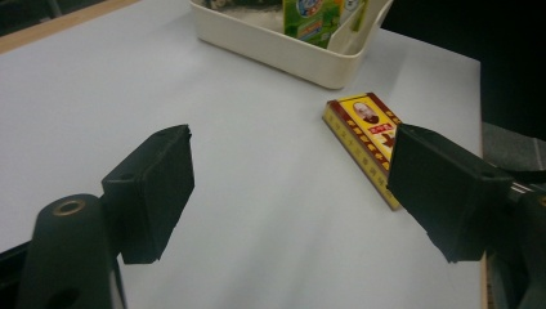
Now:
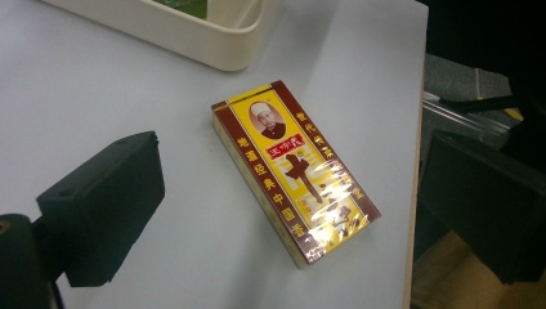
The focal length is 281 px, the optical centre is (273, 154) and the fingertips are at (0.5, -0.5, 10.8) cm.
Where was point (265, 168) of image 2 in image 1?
[368, 138]
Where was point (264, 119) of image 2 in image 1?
[363, 112]
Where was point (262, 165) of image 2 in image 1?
[365, 136]
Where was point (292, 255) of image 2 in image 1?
[387, 199]
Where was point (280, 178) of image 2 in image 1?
[379, 145]
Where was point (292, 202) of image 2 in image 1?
[389, 160]
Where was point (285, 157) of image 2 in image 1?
[381, 134]
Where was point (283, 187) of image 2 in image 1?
[382, 150]
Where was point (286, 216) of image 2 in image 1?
[385, 167]
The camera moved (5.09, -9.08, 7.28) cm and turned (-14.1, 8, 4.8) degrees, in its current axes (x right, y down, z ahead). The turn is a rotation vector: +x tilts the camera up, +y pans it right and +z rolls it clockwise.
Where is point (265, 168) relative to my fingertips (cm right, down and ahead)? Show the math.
In image 1: (368, 138)
Lens distortion: small
Corrected for the turn = (368, 138) rotated by (14.1, -8, -4.8) degrees = (325, 62)
Shift in y = 62 - 168 = -106 px
Pixels from centre = 62 - 154 = -92 px
Depth = (focal length * move down - pixels from centre * move ahead) / shift = (281 * (-9.08) - (-92) * 7.28) / (-106) = (-2551.48 - (-669.76)) / (-106) = -1881.72 / (-106) = 17.8 cm
Right of the camera = (x - centre x) * depth / focal length = (265 - 273) * 17.8 / 281 = -0.5 cm
Down from the camera = (y - centre y) * depth / focal length = (168 - 154) * 17.8 / 281 = 0.9 cm
Offset = (right, down, depth) - fingertips = (-0.5, 0.9, 17.8) - (0.5, -0.5, 10.8) = (-1.0, 1.4, 7.0) cm
Would the fingertips close on that exact spot? no
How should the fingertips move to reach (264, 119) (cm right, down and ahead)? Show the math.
In image 1: (363, 112)
Lens distortion: small
Corrected for the turn = (363, 112) rotated by (14.1, -8, -4.8) degrees = (319, 34)
Shift in y = 34 - 119 = -85 px
Pixels from centre = 34 - 154 = -120 px
Depth = (focal length * move down - pixels from centre * move ahead) / shift = (281 * (-9.08) - (-120) * 7.28) / (-85) = (-2551.48 - (-873.6)) / (-85) = -1677.88 / (-85) = 19.7 cm
Right of the camera = (x - centre x) * depth / focal length = (264 - 273) * 19.7 / 281 = -0.6 cm
Down from the camera = (y - centre y) * depth / focal length = (119 - 154) * 19.7 / 281 = -2.5 cm
Offset = (right, down, depth) - fingertips = (-0.6, -2.5, 19.7) - (0.5, -0.5, 10.8) = (-1.1, -2.0, 8.9) cm
Would the fingertips close on that exact spot? no
